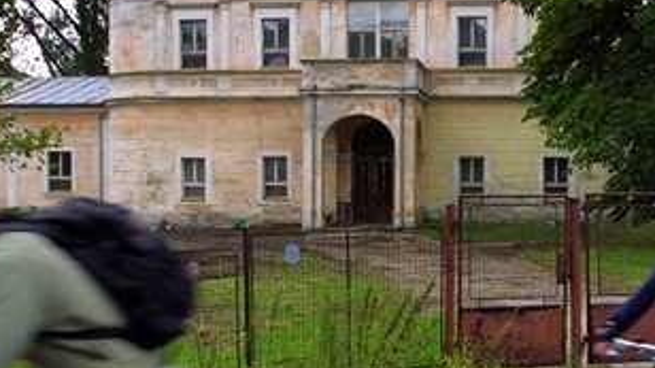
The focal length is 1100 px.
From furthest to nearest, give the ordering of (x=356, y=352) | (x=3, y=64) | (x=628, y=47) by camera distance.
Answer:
(x=628, y=47) > (x=3, y=64) > (x=356, y=352)

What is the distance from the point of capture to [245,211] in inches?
1629

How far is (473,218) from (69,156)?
36.8 meters

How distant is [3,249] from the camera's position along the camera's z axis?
325cm

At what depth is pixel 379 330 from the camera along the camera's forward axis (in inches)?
373

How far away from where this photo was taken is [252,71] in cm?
4081

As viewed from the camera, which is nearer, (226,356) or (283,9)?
(226,356)

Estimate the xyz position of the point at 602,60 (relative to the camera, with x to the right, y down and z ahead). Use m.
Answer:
(7.39, -3.31, 29.06)

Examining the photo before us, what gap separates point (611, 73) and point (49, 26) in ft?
118

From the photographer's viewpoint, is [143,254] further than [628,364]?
No

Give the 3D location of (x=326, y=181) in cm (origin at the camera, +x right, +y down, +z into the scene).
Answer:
(-3, -8, 3944)

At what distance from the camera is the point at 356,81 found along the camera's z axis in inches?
1488

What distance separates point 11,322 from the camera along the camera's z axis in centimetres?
320

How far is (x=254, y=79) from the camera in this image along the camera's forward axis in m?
41.0

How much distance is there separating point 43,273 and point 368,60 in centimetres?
3472

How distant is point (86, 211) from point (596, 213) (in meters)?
9.48

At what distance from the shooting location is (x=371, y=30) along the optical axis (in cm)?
4117

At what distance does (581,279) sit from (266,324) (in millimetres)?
3341

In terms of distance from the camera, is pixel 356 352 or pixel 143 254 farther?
pixel 356 352

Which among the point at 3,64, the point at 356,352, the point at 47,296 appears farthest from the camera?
the point at 3,64

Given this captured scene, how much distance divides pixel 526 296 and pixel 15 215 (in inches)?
300

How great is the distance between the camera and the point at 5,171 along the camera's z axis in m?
45.0

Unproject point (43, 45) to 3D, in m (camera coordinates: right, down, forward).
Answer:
(-14.73, -7.19, 57.53)
